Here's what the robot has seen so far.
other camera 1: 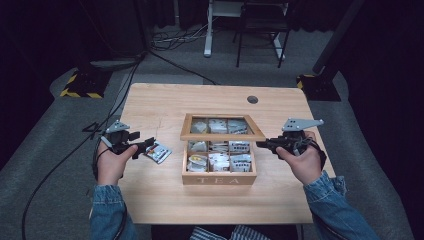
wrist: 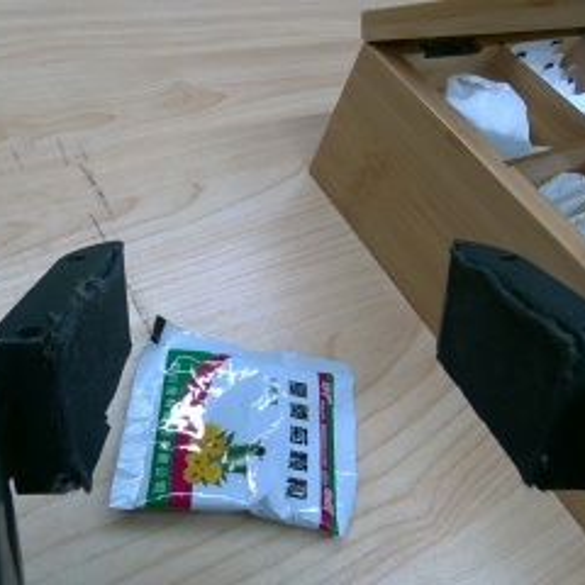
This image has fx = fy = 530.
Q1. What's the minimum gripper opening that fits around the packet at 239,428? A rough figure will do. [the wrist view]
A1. 80 millimetres

